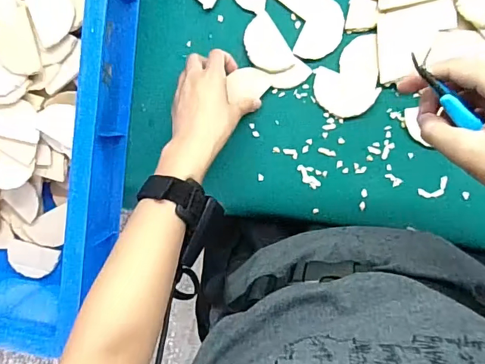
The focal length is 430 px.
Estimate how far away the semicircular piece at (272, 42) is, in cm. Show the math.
Opposite edges: (254, 17), (286, 70)
Real size ~ 7.1 cm
Size in pixels = sqrt((286 - 254)**2 + (70 - 17)**2) = 62 px
Distance = focal length * real size / size in pixels = 430 * 7.1 / 62 = 49.2 cm
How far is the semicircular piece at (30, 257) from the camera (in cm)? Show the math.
Opposite edges: (6, 249), (58, 263)
Real size ~ 6.7 cm
Size in pixels = sqrt((58 - 6)**2 + (263 - 249)**2) = 54 px
Distance = focal length * real size / size in pixels = 430 * 6.7 / 54 = 53.4 cm
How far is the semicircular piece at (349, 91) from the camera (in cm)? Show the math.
Opposite edges: (313, 81), (375, 102)
Real size ~ 7.3 cm
Size in pixels = sqrt((375 - 313)**2 + (102 - 81)**2) = 65 px
Distance = focal length * real size / size in pixels = 430 * 7.3 / 65 = 48.3 cm
